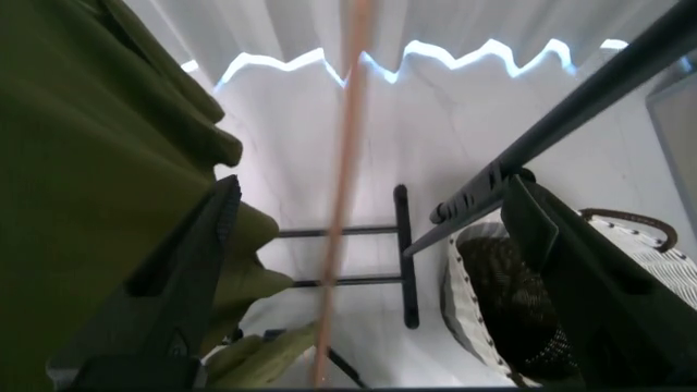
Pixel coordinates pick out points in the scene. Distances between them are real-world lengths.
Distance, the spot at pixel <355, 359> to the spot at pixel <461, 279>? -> 519 mm
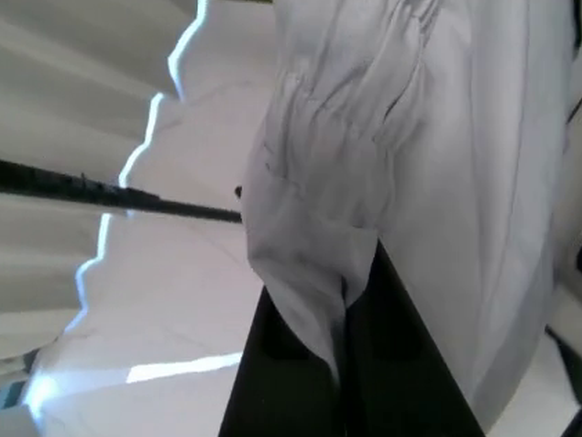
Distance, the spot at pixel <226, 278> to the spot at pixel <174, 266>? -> 199 mm
